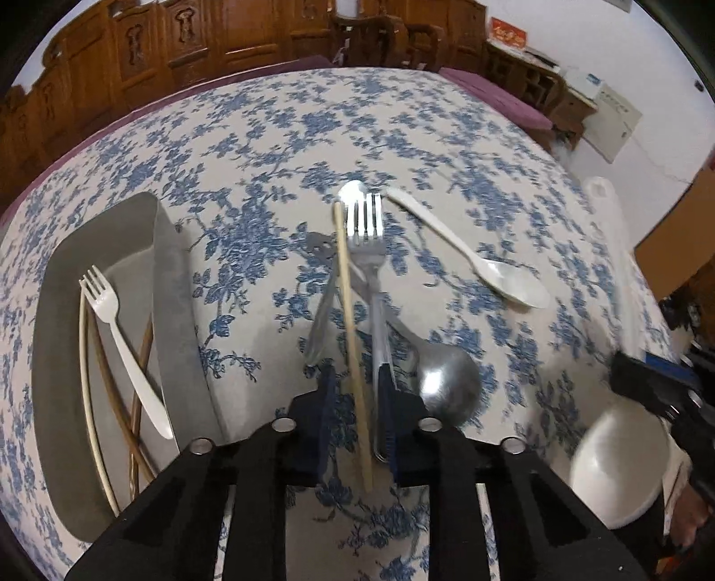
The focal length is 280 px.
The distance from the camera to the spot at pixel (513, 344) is 0.17 meters.
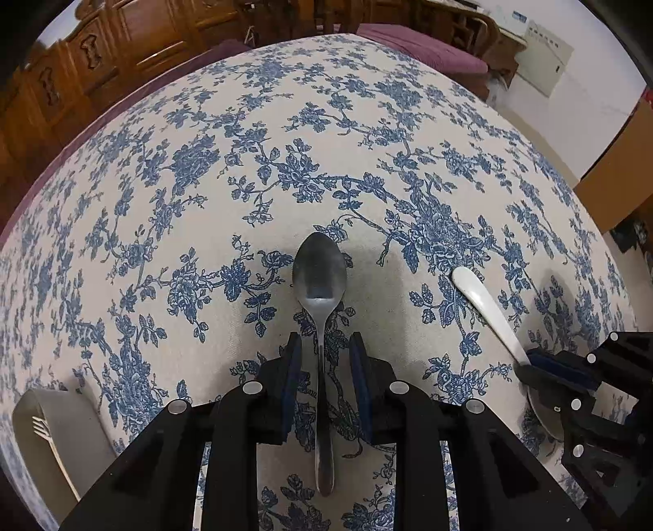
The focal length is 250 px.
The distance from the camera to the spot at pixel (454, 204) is 0.16 meters.
